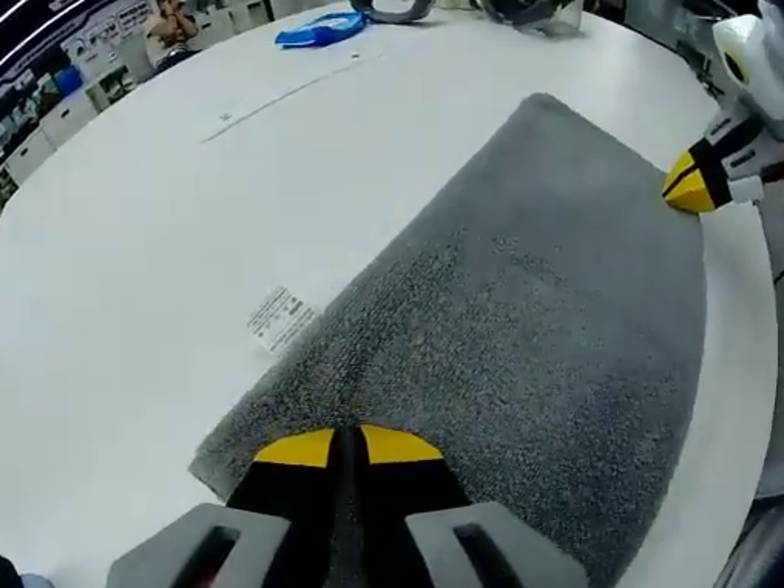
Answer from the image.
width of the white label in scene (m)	0.025
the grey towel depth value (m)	0.123
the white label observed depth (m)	0.143
